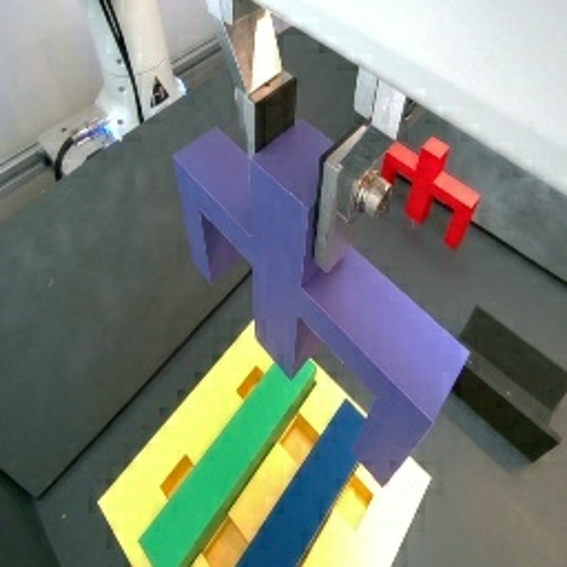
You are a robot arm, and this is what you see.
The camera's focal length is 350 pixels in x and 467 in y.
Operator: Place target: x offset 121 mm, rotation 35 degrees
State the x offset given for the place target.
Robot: 121 mm
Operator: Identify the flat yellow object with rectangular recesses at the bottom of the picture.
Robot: It is a board with slots that hold long bars.
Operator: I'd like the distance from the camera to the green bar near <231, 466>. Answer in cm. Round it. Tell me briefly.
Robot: Around 32cm.
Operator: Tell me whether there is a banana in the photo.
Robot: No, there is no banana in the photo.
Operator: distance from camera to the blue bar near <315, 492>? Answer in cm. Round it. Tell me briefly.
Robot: Around 31cm.
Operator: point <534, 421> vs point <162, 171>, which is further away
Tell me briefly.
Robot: My answer is point <162, 171>.
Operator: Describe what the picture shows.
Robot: A robot gripper holds a purple pronged block above a slotted yellow board with a green bar and a blue bar on it, with a red block and a black fixture nearby on a dark surface.
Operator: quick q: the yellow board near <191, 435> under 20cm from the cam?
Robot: No.
